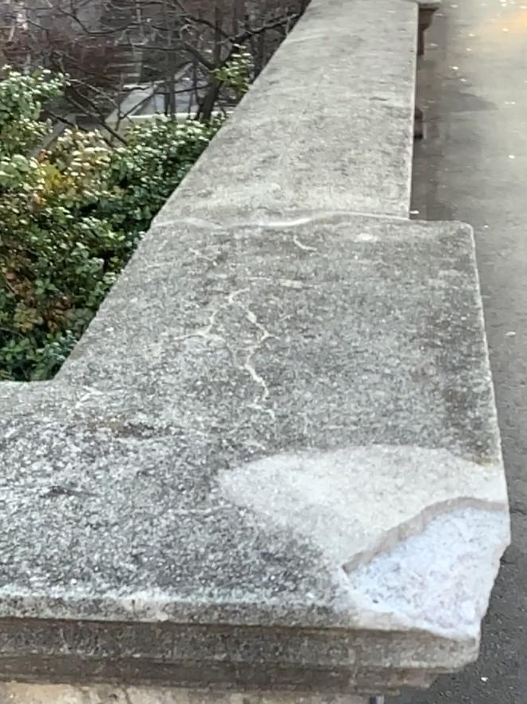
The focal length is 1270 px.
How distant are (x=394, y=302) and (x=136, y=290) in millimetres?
293

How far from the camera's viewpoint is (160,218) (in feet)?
5.64

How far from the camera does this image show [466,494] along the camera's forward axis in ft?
3.25

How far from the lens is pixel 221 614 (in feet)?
2.88

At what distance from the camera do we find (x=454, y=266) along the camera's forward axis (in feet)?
4.80

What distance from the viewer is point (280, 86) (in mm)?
2700

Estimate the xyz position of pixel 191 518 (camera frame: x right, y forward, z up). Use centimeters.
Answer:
(-5, 95, -13)

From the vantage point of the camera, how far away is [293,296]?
54.8 inches

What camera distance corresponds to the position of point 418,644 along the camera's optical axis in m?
0.88

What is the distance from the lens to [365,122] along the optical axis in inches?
89.4

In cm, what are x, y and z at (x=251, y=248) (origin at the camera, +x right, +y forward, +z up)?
(-2, 155, 12)

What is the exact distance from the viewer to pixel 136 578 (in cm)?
89

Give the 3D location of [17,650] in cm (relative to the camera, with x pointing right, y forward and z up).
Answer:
(-19, 96, -23)
